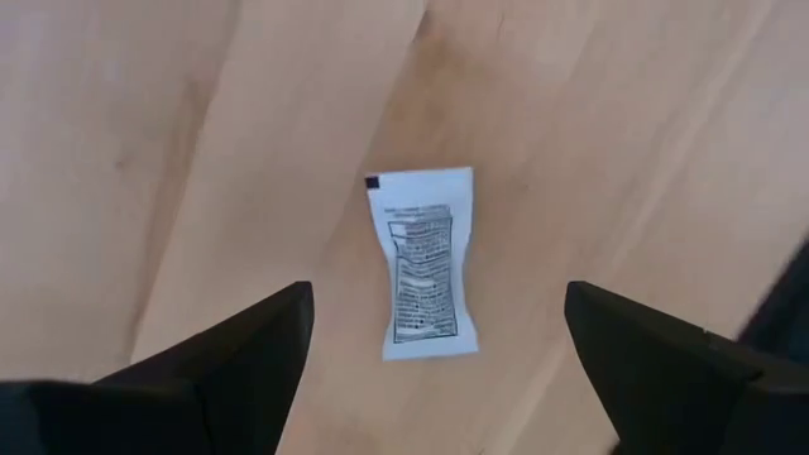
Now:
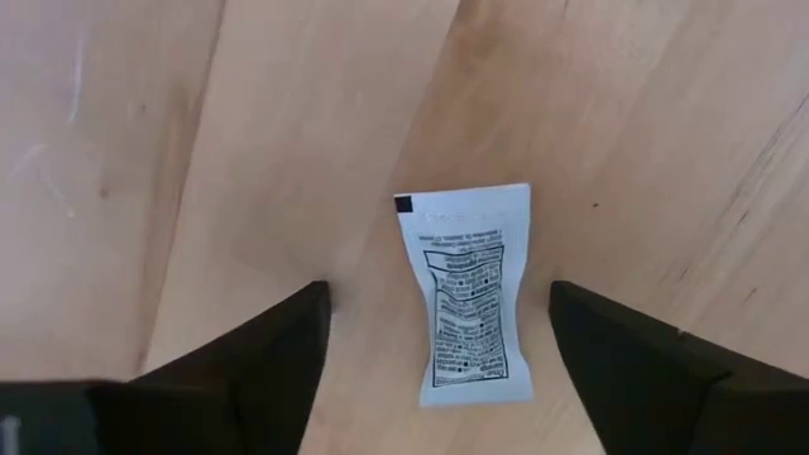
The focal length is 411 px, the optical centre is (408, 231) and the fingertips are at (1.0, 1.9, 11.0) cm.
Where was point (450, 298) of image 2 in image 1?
[409, 262]
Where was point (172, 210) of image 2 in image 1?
[178, 193]
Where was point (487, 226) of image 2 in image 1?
[439, 201]
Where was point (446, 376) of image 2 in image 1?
[405, 332]
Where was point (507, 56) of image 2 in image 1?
[455, 67]
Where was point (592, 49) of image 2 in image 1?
[519, 65]
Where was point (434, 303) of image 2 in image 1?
[395, 269]
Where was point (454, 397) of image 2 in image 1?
[412, 352]
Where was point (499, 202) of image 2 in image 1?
[449, 182]
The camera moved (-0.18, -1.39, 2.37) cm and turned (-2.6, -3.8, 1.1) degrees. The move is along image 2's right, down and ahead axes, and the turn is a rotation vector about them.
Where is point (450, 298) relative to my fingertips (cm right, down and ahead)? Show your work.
In image 1: (409, 262)
Lens distortion: small
With the camera's turn undone = (409, 262) rotated by (2.6, 3.8, -1.1) degrees = (437, 243)
Disparity in y = 243 − 298 = -55 px
Pixels from centre = 243 − 231 = 12 px
Depth = (focal length × move down − pixels from centre × move ahead) ÷ disparity = (411 × (-1.39) − 12 × 2.37) ÷ (-55) = (-571.29 − 28.44) ÷ (-55) = -599.73 ÷ (-55) = 10.9 cm
Right of the camera = (x − centre x) × depth ÷ focal length = (450 − 408) × 10.9 ÷ 411 = 1.1 cm
Down from the camera = (y − centre y) × depth ÷ focal length = (298 − 231) × 10.9 ÷ 411 = 1.8 cm
From the fingertips = (right, down, depth) − fingertips = (1.1, 1.8, 10.9) − (1.0, 1.9, 11.0) = (0.1, -0.1, -0.1) cm
Would closing now pinch that exact spot? yes
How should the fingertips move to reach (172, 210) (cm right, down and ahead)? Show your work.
In image 1: (178, 193)
Lens distortion: small
With the camera's turn undone = (178, 193) rotated by (2.6, 3.8, -1.1) degrees = (211, 180)
Disparity in x = 211 − 172 = 39 px
Pixels from centre = 211 − 408 = -197 px
Depth = (focal length × move right − pixels from centre × move ahead) ÷ disparity = (411 × (-0.18) − (-197) × 2.37) ÷ 39 = (-73.98 − (-466.89)) ÷ 39 = 392.91 ÷ 39 = 10.1 cm
Right of the camera = (x − centre x) × depth ÷ focal length = (172 − 408) × 10.1 ÷ 411 = -5.8 cm
Down from the camera = (y − centre y) × depth ÷ focal length = (210 − 231) × 10.1 ÷ 411 = -0.5 cm
From the fingertips = (right, down, depth) − fingertips = (-5.8, -0.5, 10.1) − (1.0, 1.9, 11.0) = (-6.8, -2.4, -0.9) cm
Would closing now pinch that exact spot? no
